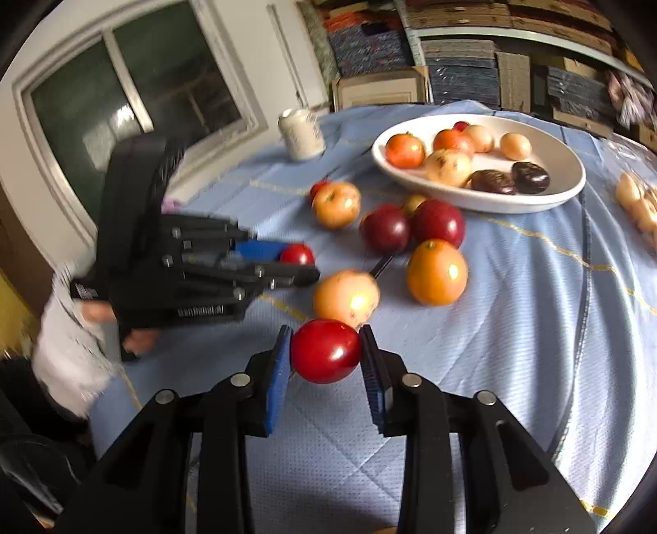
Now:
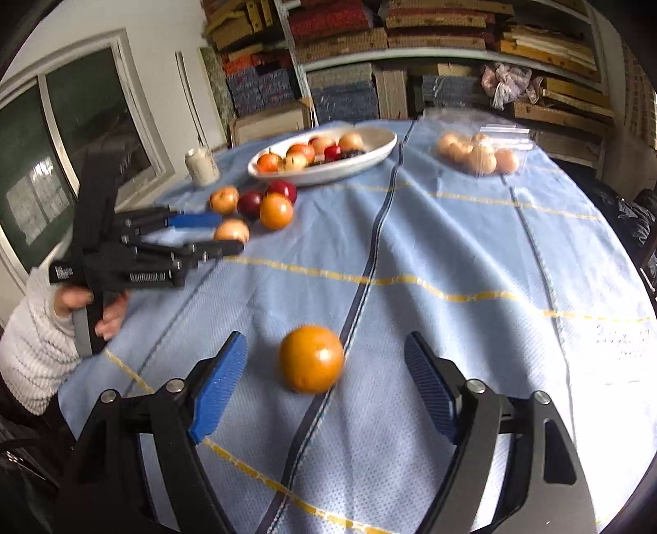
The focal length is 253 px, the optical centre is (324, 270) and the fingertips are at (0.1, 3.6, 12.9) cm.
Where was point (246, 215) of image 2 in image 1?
[374, 248]
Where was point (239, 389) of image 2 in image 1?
out of view
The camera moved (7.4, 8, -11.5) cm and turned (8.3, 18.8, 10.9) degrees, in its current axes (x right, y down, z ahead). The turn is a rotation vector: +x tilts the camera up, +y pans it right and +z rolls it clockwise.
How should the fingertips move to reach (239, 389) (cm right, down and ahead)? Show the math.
In image 1: out of view, so can't triangulate
Estimated depth ≈ 14.4 cm
Right of the camera ≈ -5.5 cm
Down from the camera ≈ 7.7 cm
Offset = (right, down, depth) - fingertips = (-5.5, 7.7, 14.4) - (0.1, 3.6, 12.9) = (-5.6, 4.1, 1.5) cm
Between the fingers? no
